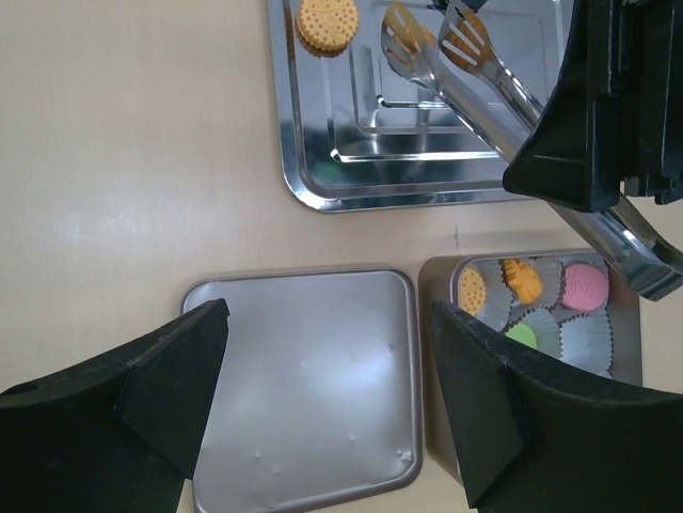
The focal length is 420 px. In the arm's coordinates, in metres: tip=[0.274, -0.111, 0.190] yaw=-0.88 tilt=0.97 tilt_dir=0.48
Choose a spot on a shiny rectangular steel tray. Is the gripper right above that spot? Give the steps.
Shiny rectangular steel tray: pixel (368, 139)
Where the gripper would land: (269, 294)
Offset right in the image ~ 0.080 m
Offset up in the image ~ 0.126 m
Image right, in the arm's axes = (cos(yaw), sin(yaw)) = (cos(-0.88), sin(-0.88)) = (0.637, -0.771)
Image up, in the arm's axes = (-sin(yaw), cos(yaw)) = (0.771, 0.637)
Move = offset right * image right + offset up * image up = 0.080 * (0.637, -0.771) + 0.126 * (0.771, 0.637) = (0.148, 0.019) m
Target = tip + move = (0.274, -0.111) + (0.148, 0.019) = (0.422, -0.092) m
Length of the move = sqrt(0.148**2 + 0.019**2) = 0.149 m
Lined up (within 0.02 m)? 0.149 >= 0.02, so no
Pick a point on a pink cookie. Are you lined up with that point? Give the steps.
Pink cookie: pixel (587, 285)
Where the gripper would land: (269, 294)
Offset right in the image ~ 0.285 m
Offset up in the image ~ 0.003 m
Image right, in the arm's axes = (cos(yaw), sin(yaw)) = (cos(-0.88), sin(-0.88)) = (0.637, -0.771)
Image up, in the arm's axes = (-sin(yaw), cos(yaw)) = (0.771, 0.637)
Move = offset right * image right + offset up * image up = 0.285 * (0.637, -0.771) + 0.003 * (0.771, 0.637) = (0.184, -0.218) m
Target = tip + move = (0.274, -0.111) + (0.184, -0.218) = (0.458, -0.329) m
Length of the move = sqrt(0.184**2 + (-0.218)**2) = 0.285 m
Lined up (within 0.02 m)? 0.285 >= 0.02, so no
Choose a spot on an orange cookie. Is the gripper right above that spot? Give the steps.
Orange cookie: pixel (326, 21)
Where the gripper would land: (269, 294)
Offset right in the image ~ 0.040 m
Offset up in the image ~ 0.208 m
Image right, in the arm's axes = (cos(yaw), sin(yaw)) = (cos(-0.88), sin(-0.88)) = (0.637, -0.771)
Image up, in the arm's axes = (-sin(yaw), cos(yaw)) = (0.771, 0.637)
Move = offset right * image right + offset up * image up = 0.040 * (0.637, -0.771) + 0.208 * (0.771, 0.637) = (0.186, 0.102) m
Target = tip + move = (0.274, -0.111) + (0.186, 0.102) = (0.460, -0.009) m
Length of the move = sqrt(0.186**2 + 0.102**2) = 0.212 m
Lined up (within 0.02 m)? 0.212 >= 0.02, so no
